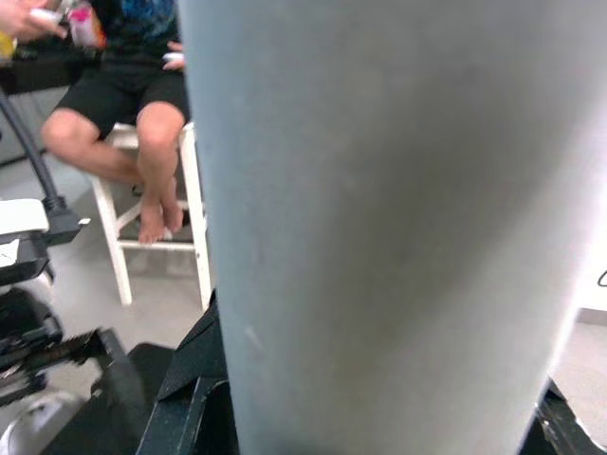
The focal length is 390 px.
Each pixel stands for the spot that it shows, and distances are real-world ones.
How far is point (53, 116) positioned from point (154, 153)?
0.25 meters

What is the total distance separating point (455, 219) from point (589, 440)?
4.7 centimetres

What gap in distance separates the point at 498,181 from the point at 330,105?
2.2cm

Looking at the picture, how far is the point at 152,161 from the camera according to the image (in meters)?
0.99

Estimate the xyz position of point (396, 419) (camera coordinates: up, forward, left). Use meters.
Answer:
(-0.029, 0.057, -0.014)

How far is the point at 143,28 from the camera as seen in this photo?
1028 millimetres

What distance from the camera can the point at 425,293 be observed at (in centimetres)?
4.9

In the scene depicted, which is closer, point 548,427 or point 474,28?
point 474,28

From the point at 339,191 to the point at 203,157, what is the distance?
2.1 cm

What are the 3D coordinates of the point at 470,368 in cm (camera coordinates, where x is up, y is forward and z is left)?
(-2.0, 5.2, -2.3)

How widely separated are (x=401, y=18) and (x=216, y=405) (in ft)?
0.21

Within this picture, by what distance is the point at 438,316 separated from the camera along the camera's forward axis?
1.95 inches

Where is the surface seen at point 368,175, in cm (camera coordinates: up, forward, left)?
(0.6, 4.6, -0.8)

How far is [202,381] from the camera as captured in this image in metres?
0.07

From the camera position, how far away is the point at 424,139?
0.04m

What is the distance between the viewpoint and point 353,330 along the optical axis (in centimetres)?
5.2

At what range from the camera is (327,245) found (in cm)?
4.9

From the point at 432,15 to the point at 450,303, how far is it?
1.36 inches

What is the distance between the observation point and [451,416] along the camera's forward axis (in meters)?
0.06
